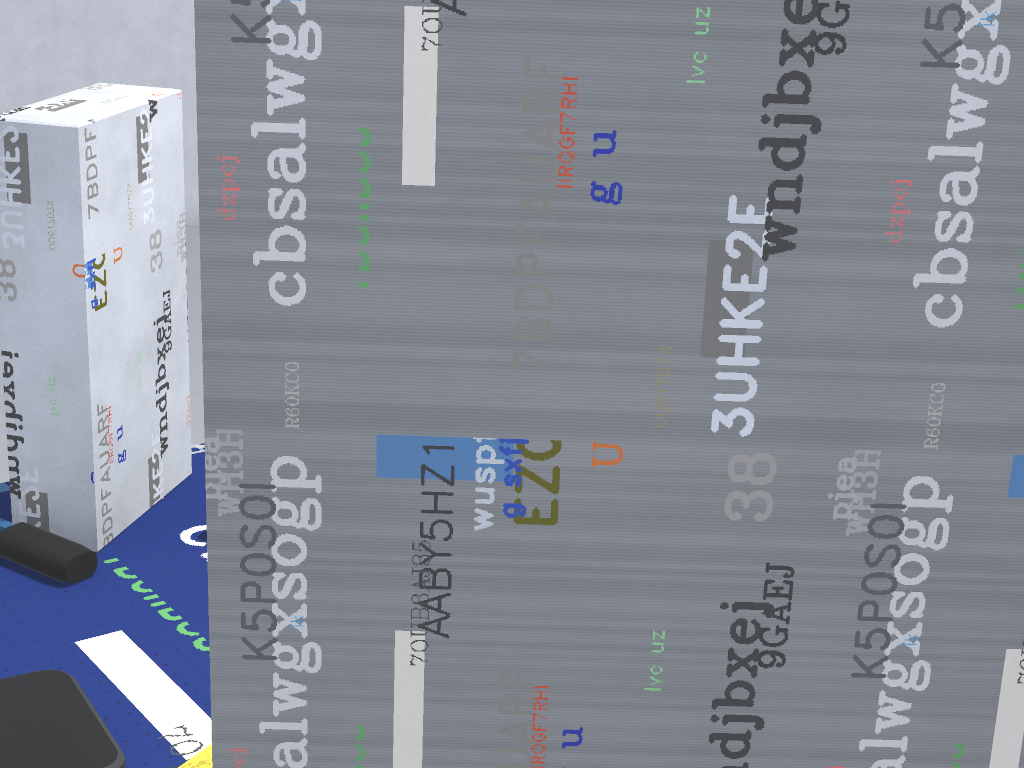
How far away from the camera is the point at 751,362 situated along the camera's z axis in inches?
11.31

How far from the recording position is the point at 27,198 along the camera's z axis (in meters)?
0.652

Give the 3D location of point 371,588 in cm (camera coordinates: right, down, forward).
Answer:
(-2.4, 3.6, 30.0)

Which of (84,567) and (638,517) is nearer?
(638,517)

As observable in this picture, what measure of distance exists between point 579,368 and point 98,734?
318 mm

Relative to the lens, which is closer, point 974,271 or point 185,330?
point 974,271

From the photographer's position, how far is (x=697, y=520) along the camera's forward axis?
0.973ft

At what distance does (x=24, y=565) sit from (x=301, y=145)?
0.443 metres

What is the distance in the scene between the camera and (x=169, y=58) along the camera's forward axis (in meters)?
3.963

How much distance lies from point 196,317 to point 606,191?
10.443ft

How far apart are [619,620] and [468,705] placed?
0.103 feet

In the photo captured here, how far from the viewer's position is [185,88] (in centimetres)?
398.3

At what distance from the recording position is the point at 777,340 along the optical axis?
28.6 centimetres

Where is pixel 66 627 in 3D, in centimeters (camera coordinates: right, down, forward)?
(-16.3, 8.9, 63.3)

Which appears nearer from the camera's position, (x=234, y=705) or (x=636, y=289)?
(x=636, y=289)

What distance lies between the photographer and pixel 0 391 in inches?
116.25

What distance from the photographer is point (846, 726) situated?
12.20 inches
